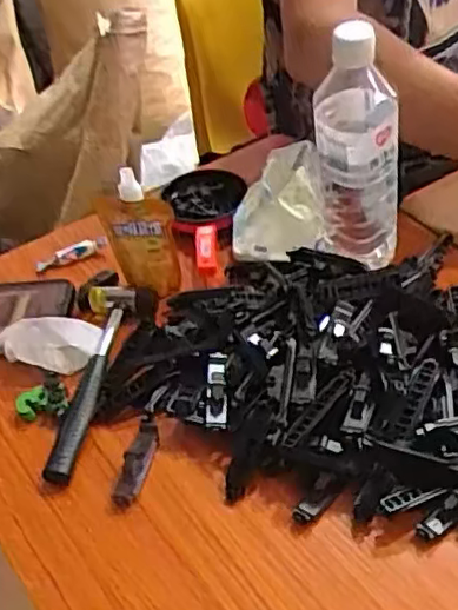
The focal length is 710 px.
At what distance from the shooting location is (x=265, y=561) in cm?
48.2

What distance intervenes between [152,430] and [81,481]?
0.07 m

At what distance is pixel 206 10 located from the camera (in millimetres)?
1223

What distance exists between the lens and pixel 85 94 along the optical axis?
1552 millimetres

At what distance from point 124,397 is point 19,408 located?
0.301 ft

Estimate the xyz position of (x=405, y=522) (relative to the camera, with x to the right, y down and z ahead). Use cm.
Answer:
(12.8, 15.8, 48.5)

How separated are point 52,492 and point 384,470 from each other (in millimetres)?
260

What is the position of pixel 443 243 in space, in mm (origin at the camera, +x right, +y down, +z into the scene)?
(213, -56, 716)

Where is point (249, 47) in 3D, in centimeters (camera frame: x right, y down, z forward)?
(4.2, -38.9, 127.4)

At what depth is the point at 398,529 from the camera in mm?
483

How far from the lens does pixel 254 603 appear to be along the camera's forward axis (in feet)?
1.50

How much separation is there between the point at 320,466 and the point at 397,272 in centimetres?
20.1

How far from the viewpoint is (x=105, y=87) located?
1.49m

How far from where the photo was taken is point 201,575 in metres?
0.48

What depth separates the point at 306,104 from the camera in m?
0.98

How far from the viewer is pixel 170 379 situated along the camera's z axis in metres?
0.61
